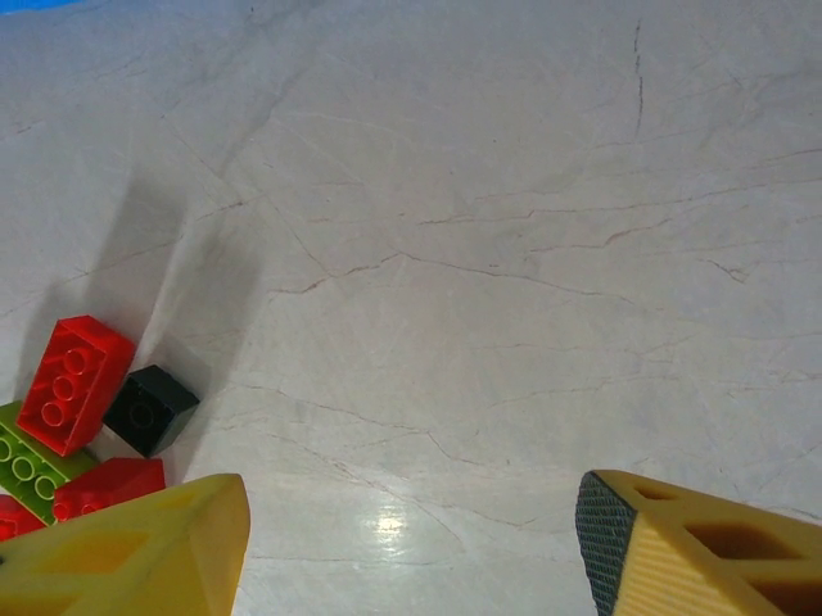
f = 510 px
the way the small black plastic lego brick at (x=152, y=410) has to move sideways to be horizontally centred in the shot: right.
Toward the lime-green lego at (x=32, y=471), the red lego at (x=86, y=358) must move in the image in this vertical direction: down.
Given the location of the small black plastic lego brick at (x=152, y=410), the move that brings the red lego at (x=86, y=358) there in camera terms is 3.4 cm right, 2.5 cm down and 0.3 cm back.
